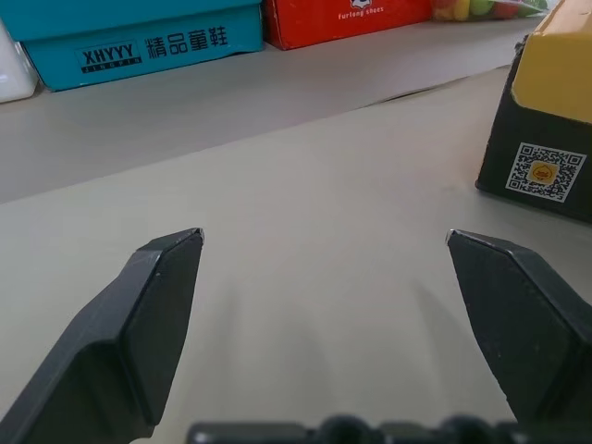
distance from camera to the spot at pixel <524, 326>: 2.7 in
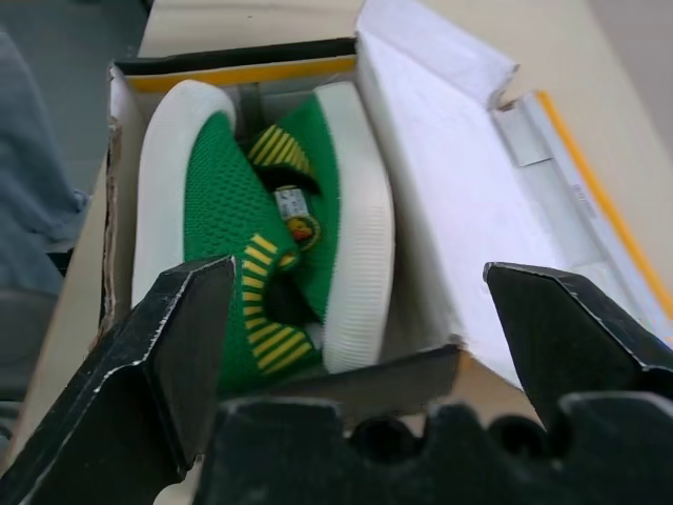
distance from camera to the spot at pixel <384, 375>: 5.8 in
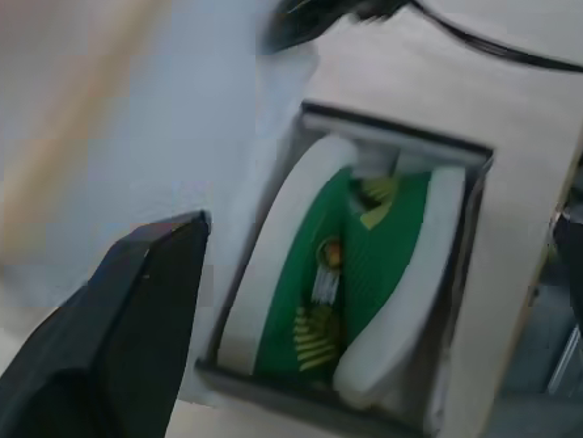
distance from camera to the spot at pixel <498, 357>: 13.1 in
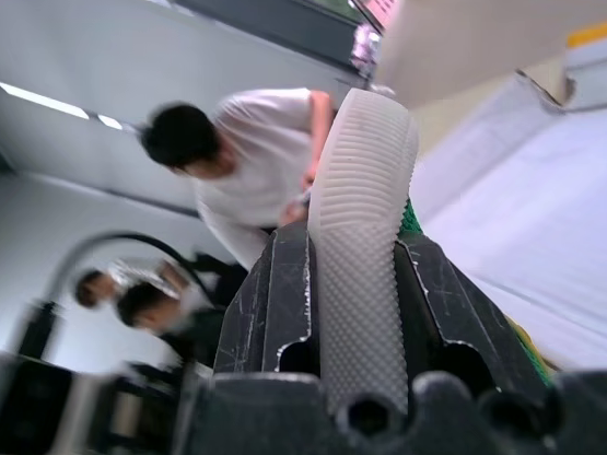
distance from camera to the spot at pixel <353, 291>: 2.9 in
